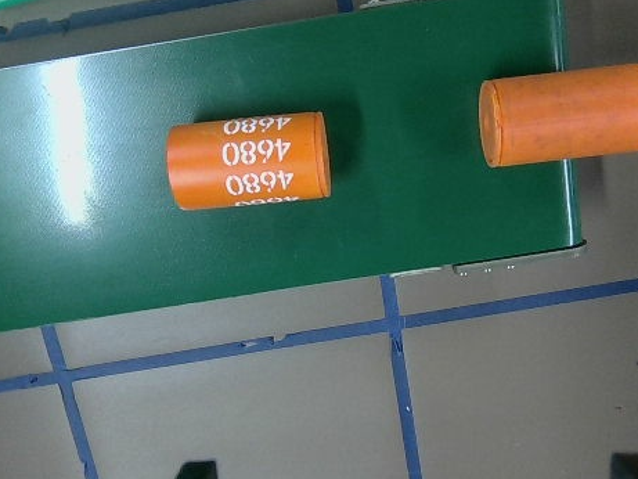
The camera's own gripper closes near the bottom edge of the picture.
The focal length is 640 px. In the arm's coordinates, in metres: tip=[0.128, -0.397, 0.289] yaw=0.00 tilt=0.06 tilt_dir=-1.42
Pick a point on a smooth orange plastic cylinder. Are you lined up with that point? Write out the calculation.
Smooth orange plastic cylinder: at (588, 111)
Spot straight below the gripper: (380, 273)
Offset right in the picture ≈ 0.106 m
Offset up in the picture ≈ 0.090 m
Picture right, in the arm's axes = (cos(yaw), sin(yaw)) = (cos(0.00), sin(0.00)) = (1.000, 0.000)
Picture up, in the arm's axes = (-sin(yaw), cos(yaw)) = (0.000, 1.000)
Move = offset right × picture right + offset up × picture up = 0.106 × (1.000, 0.000) + 0.090 × (0.000, 1.000) = (0.106, 0.090) m
New position = tip + move = (0.128, -0.397) + (0.106, 0.090) = (0.234, -0.307) m
Length of the move = √(0.106² + 0.090²) = 0.139 m
Lined up (within 0.02 m)? 0.139 ≥ 0.02, so no
